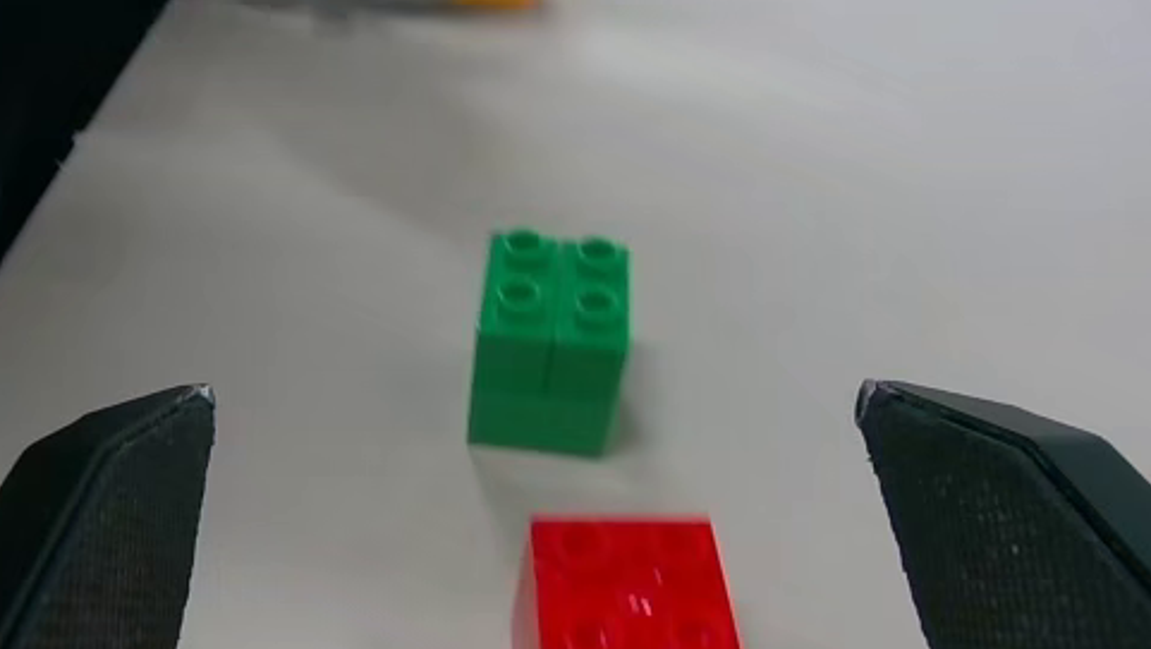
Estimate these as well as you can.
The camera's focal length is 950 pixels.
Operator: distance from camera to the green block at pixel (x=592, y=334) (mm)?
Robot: 188
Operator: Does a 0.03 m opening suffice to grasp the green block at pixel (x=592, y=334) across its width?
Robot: Yep
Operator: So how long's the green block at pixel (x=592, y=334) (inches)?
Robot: 1.4
